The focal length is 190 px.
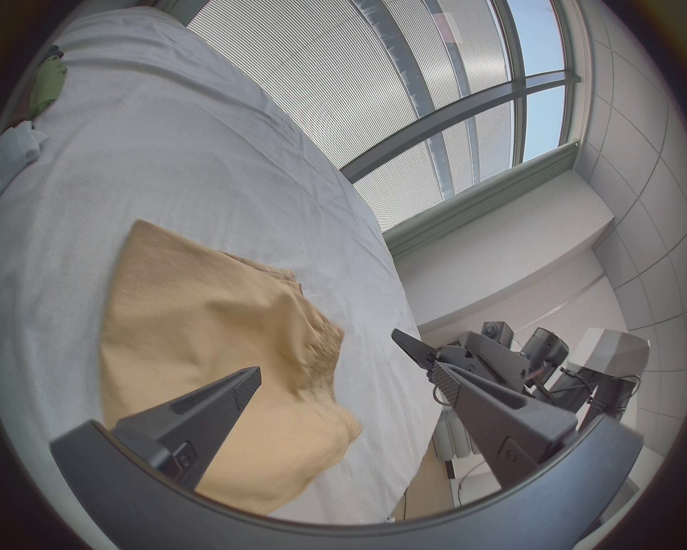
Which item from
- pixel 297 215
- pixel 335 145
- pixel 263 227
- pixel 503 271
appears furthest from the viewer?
pixel 503 271

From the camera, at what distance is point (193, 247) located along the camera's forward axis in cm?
13.8

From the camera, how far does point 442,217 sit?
158.9cm

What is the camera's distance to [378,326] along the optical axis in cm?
49.3

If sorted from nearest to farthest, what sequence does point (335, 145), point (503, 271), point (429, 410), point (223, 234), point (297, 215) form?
point (223, 234)
point (297, 215)
point (429, 410)
point (335, 145)
point (503, 271)

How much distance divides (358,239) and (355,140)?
0.85 m

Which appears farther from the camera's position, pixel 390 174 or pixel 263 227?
pixel 390 174

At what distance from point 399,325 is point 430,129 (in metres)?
1.24

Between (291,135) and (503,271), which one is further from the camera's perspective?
(503,271)

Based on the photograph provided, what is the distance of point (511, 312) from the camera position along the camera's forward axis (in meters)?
1.65

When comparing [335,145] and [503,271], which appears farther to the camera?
[503,271]

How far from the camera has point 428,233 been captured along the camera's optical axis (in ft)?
5.66

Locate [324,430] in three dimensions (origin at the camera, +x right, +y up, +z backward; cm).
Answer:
(-1.8, -15.0, -14.7)

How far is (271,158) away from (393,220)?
1.43 metres

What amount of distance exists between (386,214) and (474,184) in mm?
910

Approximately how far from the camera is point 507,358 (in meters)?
0.10

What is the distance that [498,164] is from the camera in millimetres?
1224

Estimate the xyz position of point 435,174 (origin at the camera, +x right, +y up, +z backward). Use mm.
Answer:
(740, 819, -1288)

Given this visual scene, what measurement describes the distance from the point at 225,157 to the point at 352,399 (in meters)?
0.46

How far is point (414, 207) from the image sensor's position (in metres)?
1.55

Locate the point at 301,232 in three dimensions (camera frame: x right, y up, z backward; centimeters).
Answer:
(-8.6, 8.9, -37.0)

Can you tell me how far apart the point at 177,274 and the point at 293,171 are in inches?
18.04

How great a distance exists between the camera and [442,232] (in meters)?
1.73
